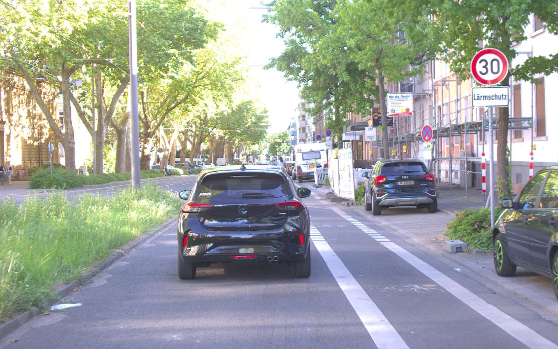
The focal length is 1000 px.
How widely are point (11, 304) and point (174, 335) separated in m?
1.54

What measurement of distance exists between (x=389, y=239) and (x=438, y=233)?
1.70m

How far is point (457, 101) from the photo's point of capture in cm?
4623

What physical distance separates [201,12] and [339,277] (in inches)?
2125

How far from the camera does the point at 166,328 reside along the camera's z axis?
909cm

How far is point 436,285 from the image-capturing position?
39.8 feet

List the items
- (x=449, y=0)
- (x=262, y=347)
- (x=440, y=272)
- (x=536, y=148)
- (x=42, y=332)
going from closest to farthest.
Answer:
(x=262, y=347)
(x=42, y=332)
(x=440, y=272)
(x=449, y=0)
(x=536, y=148)

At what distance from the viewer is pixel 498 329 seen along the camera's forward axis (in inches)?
359

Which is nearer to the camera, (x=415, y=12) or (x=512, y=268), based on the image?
(x=512, y=268)

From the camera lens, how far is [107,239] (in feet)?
48.2

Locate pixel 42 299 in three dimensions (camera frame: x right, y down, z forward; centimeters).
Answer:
(-232, 126, 988)

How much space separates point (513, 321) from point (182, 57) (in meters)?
60.4

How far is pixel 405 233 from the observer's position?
2126 centimetres

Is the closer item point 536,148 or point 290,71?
point 536,148

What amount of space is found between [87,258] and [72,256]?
451mm

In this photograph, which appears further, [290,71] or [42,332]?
[290,71]

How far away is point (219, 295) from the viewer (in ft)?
37.1

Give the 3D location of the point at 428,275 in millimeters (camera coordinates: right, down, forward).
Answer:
(1998, 1378, 13163)

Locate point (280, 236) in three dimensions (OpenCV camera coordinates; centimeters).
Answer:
(4, 77, 1178)

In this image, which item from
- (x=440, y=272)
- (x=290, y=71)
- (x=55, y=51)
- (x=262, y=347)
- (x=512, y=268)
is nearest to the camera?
(x=262, y=347)

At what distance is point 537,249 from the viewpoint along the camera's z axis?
1153 cm

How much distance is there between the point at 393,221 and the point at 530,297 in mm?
13856

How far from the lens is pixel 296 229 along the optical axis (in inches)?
466
